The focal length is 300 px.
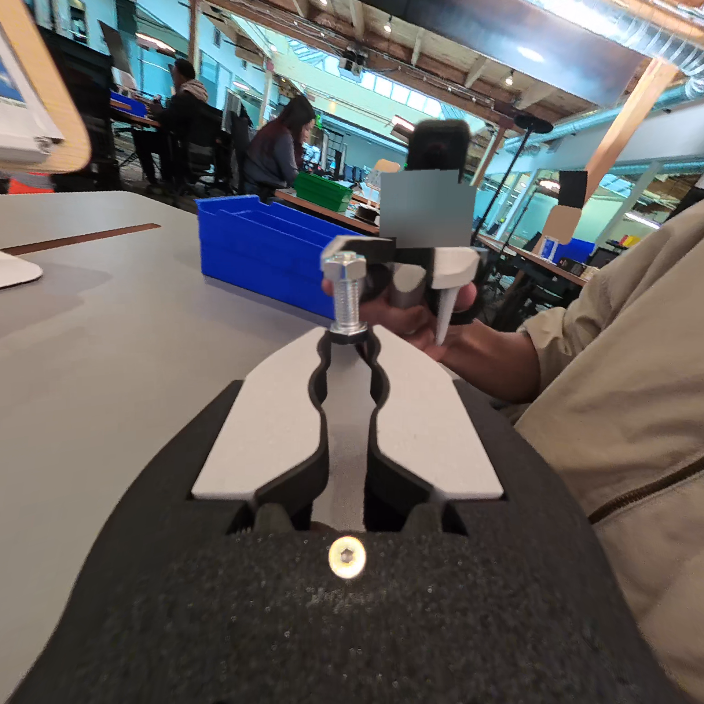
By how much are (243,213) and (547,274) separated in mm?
2333

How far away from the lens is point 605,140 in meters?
3.196

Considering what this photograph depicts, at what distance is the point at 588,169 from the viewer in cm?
334.0

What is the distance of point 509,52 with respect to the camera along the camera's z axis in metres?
3.168

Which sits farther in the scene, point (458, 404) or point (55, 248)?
point (55, 248)

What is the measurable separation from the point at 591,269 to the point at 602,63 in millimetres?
2909

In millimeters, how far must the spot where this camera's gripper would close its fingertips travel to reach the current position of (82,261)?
419

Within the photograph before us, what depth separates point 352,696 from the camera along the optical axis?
36 mm

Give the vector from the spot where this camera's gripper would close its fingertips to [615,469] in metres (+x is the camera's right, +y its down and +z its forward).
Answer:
(0.236, 0.114, 0.120)

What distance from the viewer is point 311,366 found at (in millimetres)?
100

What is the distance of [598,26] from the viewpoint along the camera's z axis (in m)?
2.567

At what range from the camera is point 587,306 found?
393 mm

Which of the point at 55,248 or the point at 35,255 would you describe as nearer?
the point at 35,255

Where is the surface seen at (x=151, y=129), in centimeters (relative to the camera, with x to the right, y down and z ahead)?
(-208.7, -232.0, 308.1)

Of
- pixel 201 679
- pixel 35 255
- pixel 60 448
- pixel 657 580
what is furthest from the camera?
pixel 35 255

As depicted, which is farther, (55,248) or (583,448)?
(55,248)

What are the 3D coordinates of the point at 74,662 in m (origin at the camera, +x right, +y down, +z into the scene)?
(-0.039, 0.044, 0.041)

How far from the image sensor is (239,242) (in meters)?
0.408

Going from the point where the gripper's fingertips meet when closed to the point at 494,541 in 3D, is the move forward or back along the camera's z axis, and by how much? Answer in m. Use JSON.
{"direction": "back", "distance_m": 0.089}

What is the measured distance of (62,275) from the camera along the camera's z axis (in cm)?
33.1

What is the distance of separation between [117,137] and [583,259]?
672.8 cm

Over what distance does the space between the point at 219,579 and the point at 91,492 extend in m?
0.185

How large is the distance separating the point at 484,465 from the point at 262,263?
41.6 cm

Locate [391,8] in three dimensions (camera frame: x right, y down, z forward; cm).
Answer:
(41.3, -359.3, 309.3)

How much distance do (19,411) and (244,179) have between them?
2.217 m

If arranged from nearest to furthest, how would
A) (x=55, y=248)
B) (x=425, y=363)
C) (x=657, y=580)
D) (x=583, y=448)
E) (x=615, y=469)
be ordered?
1. (x=425, y=363)
2. (x=657, y=580)
3. (x=615, y=469)
4. (x=583, y=448)
5. (x=55, y=248)

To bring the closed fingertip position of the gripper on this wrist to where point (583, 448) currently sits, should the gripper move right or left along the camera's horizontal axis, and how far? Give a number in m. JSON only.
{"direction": "right", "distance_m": 0.229}
